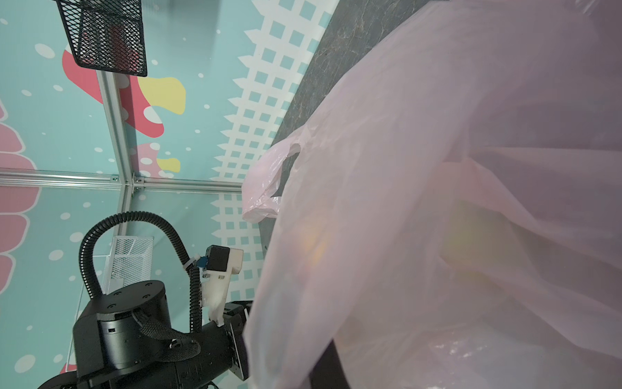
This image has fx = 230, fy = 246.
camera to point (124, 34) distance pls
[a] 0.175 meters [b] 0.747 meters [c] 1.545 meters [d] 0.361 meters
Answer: d
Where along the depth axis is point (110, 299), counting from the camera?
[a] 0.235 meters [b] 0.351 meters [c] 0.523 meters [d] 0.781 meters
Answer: a
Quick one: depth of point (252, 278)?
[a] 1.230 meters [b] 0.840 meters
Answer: b
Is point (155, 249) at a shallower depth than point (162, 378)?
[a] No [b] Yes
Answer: a
